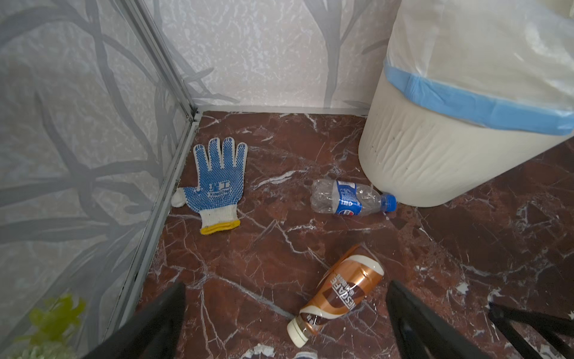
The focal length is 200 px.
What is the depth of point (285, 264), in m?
0.36
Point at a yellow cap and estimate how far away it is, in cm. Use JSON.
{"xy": [297, 337], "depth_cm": 28.5}
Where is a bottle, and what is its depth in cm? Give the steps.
Position in the image: (339, 197)
Opposite edges: (311, 195), (396, 201)
Span in pixels = √((396 − 311)² + (201 − 195)²) = 85 px
True span ≈ 16.0 cm
Depth = focal length × true span ÷ span in pixels = 200 × 16.0 ÷ 85 = 37.6 cm
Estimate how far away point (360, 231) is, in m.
0.38
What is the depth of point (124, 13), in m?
0.37
